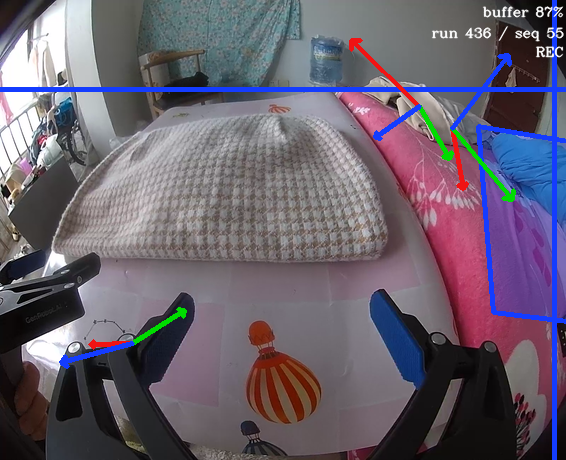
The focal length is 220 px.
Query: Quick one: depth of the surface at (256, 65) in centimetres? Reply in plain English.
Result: About 140.0 cm from the camera.
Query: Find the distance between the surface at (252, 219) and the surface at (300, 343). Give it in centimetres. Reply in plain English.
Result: I'd say 12.8 cm.
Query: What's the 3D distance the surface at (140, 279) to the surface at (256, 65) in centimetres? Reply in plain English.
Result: It's about 187.5 cm.
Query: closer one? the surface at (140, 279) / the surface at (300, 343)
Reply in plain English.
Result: The closer one is the surface at (300, 343).
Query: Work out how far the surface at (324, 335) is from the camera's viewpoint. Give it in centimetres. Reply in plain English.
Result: Depth: 17.9 cm.
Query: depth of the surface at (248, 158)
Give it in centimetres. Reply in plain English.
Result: Roughly 25.4 cm.
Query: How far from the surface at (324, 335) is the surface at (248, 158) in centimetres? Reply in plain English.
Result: Close to 21.4 cm.
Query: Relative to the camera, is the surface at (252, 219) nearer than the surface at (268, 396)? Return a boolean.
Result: false
